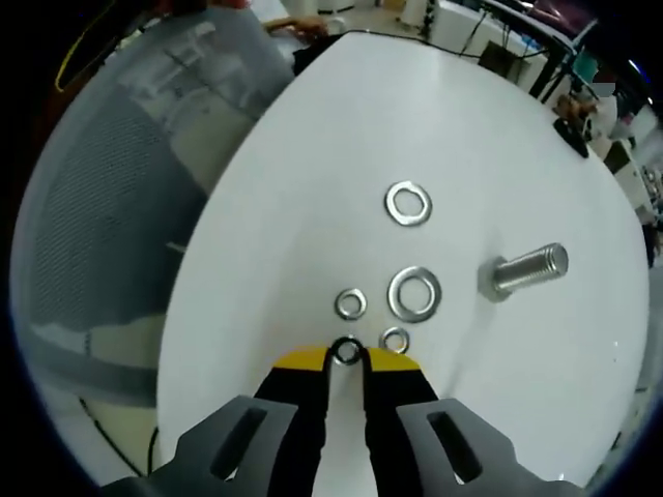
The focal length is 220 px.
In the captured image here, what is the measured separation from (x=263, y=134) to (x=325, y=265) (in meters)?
0.137

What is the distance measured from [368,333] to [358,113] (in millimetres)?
187

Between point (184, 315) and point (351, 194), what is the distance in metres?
0.153

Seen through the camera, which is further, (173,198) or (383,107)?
(383,107)

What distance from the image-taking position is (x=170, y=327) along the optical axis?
0.126 m

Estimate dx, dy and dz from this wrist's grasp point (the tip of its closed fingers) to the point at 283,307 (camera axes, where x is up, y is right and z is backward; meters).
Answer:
(0.028, -0.038, -0.005)

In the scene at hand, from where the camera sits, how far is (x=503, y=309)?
12.4 centimetres

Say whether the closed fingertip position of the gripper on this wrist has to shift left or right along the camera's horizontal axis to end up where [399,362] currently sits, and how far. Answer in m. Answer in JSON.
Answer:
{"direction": "right", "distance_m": 0.022}

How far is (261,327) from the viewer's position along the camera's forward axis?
0.417 feet

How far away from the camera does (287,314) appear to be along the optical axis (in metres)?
0.129

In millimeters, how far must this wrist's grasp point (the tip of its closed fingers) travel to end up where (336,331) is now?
16

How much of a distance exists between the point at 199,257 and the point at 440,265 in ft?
0.565

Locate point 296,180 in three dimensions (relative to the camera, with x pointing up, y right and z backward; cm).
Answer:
(5.4, -3.1, -15.6)

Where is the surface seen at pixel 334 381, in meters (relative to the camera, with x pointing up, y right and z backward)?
(-0.078, -0.003, -0.117)

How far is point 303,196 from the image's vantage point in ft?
0.497

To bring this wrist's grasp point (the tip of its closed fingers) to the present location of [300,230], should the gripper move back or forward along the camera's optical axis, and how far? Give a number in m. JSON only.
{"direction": "forward", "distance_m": 0.019}

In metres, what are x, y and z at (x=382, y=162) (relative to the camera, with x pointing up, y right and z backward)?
(0.071, 0.034, -0.158)

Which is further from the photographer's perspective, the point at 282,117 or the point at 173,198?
the point at 282,117

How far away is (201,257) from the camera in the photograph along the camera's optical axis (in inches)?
5.57

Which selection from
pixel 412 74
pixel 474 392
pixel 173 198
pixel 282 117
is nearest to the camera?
pixel 474 392

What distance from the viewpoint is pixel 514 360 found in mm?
112

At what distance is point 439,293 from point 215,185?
193mm

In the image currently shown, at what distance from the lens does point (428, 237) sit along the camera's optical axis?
140 mm

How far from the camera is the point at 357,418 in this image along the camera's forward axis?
109 mm

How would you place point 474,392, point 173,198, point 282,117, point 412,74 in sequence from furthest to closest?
1. point 412,74
2. point 282,117
3. point 173,198
4. point 474,392

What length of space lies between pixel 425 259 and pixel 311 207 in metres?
0.084

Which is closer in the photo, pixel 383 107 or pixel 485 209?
pixel 485 209
